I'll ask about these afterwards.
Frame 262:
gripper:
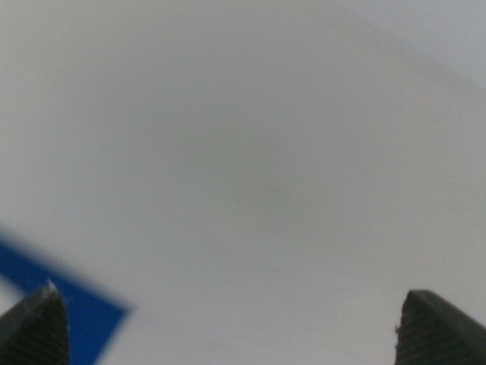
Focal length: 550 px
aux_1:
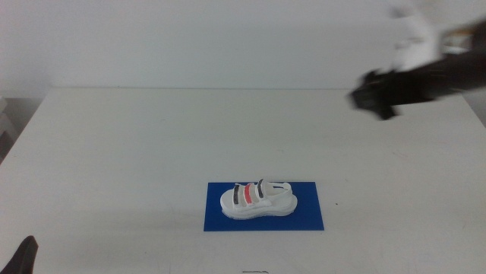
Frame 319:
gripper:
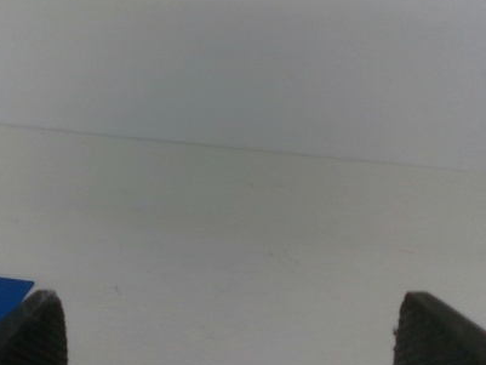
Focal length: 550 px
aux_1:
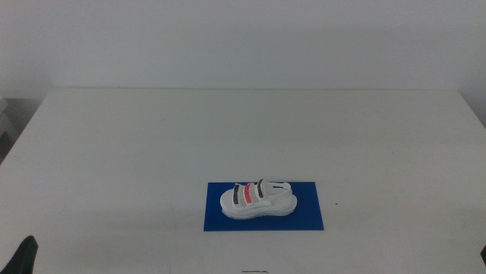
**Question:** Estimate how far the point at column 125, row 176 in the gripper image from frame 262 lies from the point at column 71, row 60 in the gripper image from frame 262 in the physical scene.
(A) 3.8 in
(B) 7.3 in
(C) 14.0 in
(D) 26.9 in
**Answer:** A

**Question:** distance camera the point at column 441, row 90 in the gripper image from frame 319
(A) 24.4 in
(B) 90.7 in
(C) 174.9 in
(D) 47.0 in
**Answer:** A

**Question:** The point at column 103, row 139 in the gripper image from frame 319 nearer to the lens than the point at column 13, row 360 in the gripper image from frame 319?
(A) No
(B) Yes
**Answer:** A

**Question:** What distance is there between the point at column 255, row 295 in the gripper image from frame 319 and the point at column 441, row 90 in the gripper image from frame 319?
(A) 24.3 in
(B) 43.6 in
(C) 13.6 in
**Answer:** C

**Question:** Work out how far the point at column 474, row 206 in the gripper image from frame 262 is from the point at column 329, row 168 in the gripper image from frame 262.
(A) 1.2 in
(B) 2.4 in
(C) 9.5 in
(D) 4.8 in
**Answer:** D

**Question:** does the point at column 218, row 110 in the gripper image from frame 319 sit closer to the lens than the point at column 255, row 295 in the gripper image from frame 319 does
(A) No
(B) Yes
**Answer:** A

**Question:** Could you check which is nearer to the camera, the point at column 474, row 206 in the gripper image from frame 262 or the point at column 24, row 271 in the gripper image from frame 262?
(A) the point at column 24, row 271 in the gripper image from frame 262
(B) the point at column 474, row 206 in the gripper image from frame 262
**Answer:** A

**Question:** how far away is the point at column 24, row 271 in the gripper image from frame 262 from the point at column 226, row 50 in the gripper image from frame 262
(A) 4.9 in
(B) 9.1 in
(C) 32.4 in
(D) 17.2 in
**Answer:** B

